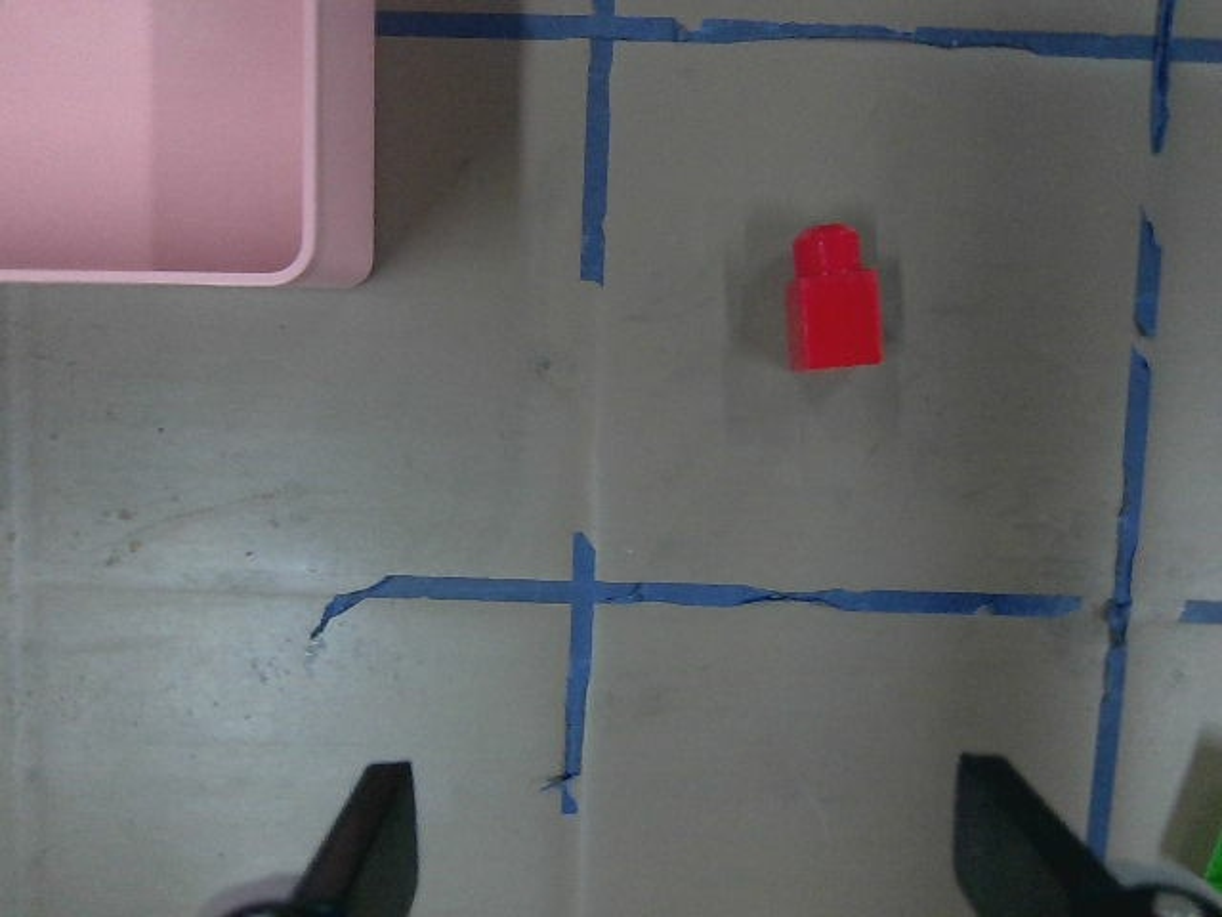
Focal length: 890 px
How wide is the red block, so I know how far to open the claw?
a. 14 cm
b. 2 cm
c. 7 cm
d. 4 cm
d
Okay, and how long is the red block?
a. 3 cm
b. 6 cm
b
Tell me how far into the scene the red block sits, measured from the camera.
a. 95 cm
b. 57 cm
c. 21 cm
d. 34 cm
d
